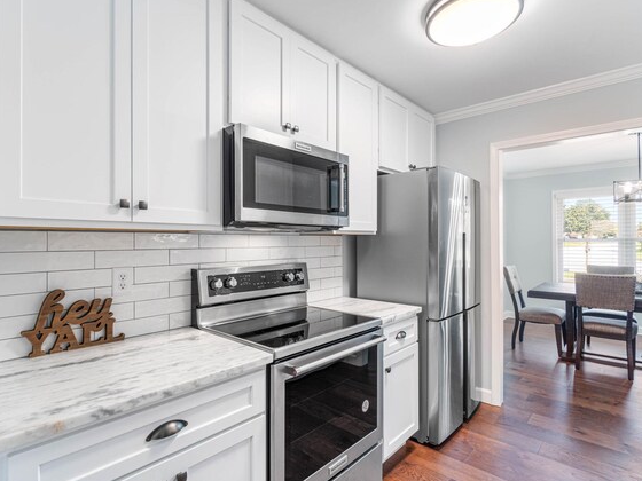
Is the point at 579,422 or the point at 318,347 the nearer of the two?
the point at 318,347

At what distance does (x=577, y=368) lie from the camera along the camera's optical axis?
353 cm

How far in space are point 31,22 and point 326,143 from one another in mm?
1268

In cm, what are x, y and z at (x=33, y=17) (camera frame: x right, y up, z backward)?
(-83, 65, -103)

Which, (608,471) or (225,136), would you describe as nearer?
(225,136)

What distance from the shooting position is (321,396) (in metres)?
1.51

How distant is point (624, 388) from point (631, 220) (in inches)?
114

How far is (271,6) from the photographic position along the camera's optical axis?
1.63 meters

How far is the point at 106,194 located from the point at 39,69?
1.28 feet

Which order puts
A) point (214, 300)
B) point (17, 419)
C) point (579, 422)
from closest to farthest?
point (17, 419)
point (214, 300)
point (579, 422)

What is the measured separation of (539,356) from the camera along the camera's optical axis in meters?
3.93

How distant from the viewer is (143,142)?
126 centimetres

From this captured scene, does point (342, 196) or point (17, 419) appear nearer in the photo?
point (17, 419)

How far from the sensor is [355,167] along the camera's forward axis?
7.10ft

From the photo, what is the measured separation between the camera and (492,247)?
108 inches

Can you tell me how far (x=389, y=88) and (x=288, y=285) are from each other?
5.04 feet

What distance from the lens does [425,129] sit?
9.61 feet

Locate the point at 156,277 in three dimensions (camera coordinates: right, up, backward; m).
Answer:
(-0.74, -0.17, -1.59)

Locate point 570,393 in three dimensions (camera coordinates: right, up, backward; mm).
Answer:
(2135, -1309, -3002)

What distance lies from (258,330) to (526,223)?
550 centimetres

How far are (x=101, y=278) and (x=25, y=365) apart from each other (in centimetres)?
38

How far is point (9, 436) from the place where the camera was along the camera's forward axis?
2.49ft

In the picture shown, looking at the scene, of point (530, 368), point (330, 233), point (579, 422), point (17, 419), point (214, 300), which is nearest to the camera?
point (17, 419)
